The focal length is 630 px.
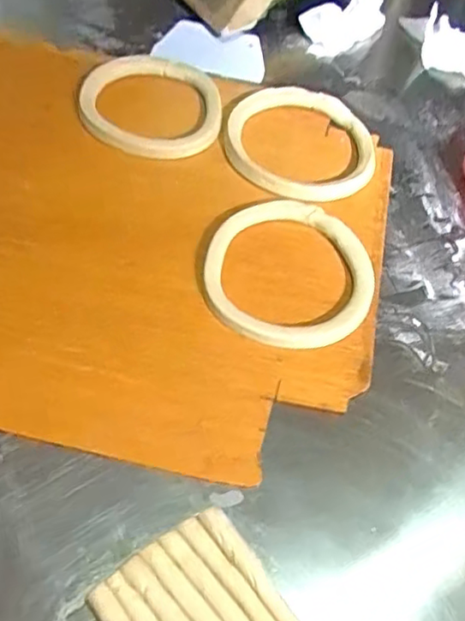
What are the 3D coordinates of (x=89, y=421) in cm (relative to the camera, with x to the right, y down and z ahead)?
(-12.3, 9.6, 54.4)

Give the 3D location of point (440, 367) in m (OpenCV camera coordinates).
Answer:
(0.204, 0.056, 0.618)

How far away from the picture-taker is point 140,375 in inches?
22.61

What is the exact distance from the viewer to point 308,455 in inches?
21.63

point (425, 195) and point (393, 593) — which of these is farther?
point (425, 195)

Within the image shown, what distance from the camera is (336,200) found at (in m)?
0.74

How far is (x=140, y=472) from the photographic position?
0.52m

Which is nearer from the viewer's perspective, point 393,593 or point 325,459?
point 393,593

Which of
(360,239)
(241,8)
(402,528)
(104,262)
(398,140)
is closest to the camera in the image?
(402,528)

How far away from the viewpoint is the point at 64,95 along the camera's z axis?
803mm

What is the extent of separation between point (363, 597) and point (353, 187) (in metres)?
0.47

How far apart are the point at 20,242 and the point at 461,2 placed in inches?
49.14

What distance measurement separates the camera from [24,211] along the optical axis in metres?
0.66

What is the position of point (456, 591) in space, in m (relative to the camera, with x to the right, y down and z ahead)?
(0.179, 0.225, 0.497)

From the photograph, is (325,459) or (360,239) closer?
(325,459)

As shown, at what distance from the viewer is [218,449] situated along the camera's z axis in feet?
1.77

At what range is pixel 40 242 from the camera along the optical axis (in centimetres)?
63.5

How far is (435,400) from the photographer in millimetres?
596

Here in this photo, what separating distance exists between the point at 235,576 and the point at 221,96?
59.3 cm

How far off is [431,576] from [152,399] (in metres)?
0.28

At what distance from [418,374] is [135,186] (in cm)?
37.0

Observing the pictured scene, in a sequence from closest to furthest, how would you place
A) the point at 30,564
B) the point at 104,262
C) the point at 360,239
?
1. the point at 30,564
2. the point at 104,262
3. the point at 360,239

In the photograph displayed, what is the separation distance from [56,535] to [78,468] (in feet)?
0.18
